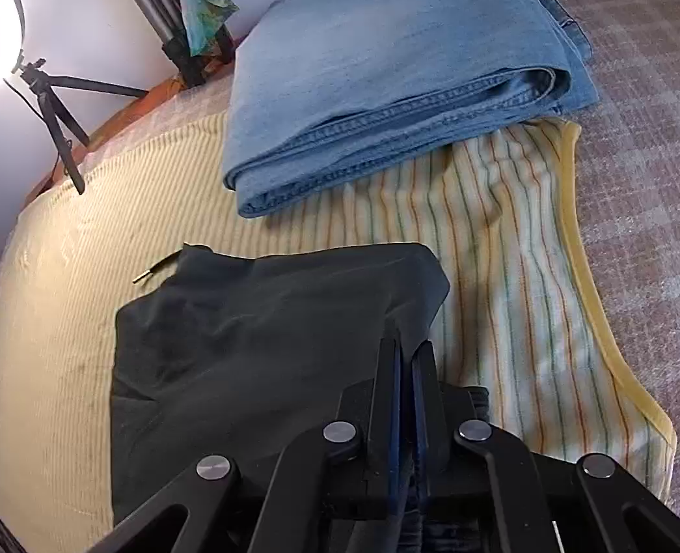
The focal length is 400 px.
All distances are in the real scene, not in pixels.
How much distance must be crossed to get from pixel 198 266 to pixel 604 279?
220mm

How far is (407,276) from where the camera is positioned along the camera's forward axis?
0.587 ft

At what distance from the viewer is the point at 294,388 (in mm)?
177

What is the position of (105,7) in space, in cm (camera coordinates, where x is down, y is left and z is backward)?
(-33.3, 32.4, -37.0)

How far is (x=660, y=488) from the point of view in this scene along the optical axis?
0.358ft

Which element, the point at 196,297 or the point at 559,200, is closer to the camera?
the point at 559,200

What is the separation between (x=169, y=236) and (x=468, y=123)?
245mm

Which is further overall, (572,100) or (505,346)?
(572,100)

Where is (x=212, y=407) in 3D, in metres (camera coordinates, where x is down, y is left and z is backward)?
(0.066, 0.065, -0.189)

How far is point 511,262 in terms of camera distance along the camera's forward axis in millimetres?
172

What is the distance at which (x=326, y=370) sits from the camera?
17.4cm

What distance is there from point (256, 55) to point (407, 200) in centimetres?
19.2

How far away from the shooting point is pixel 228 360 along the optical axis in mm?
199

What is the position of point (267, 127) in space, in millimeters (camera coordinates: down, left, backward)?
(-97, 50, -251)

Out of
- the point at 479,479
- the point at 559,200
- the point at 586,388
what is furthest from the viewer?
the point at 559,200

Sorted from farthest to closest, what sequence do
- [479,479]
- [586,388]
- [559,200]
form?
[559,200]
[586,388]
[479,479]

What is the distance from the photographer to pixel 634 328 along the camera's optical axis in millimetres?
146

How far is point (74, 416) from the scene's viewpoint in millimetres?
296

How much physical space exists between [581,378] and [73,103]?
715mm

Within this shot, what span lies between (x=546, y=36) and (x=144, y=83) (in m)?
0.542

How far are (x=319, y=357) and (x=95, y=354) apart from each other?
0.251m

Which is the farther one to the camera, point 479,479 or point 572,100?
point 572,100

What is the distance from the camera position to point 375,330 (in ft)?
0.570
